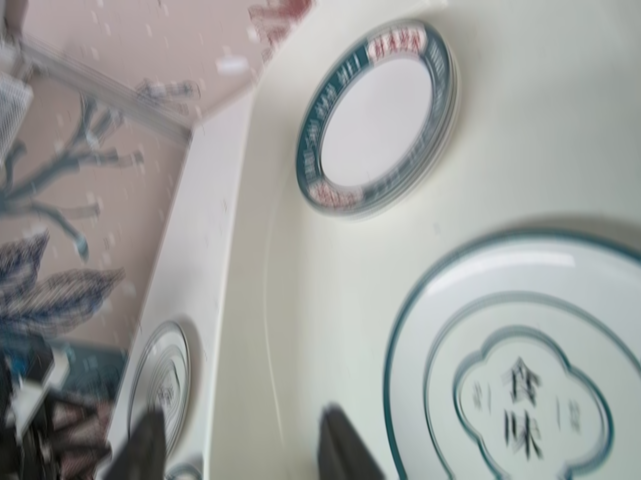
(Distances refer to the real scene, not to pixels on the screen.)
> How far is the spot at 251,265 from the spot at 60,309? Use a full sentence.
The direct distance between the spot at 251,265 and the spot at 60,309 works out to 53.1 centimetres.
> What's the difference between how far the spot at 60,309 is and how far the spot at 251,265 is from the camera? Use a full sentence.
The difference in camera distance, the spot at 60,309 minus the spot at 251,265, is 31.1 centimetres.
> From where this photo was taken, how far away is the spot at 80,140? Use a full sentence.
Relative to the camera, the spot at 80,140 sits at a depth of 74.6 centimetres.
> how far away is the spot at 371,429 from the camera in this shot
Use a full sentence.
Looking through the camera, the spot at 371,429 is about 33.7 centimetres away.
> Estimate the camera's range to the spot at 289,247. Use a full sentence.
Relative to the camera, the spot at 289,247 sits at a depth of 43.8 centimetres.
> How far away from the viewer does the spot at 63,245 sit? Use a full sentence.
In this image, the depth of the spot at 63,245 is roughly 72.0 centimetres.
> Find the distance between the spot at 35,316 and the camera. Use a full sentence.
The camera is separated from the spot at 35,316 by 68.5 centimetres.
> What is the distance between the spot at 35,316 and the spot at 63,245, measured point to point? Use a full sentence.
The segment joining the spot at 35,316 and the spot at 63,245 has a length of 12.8 centimetres.
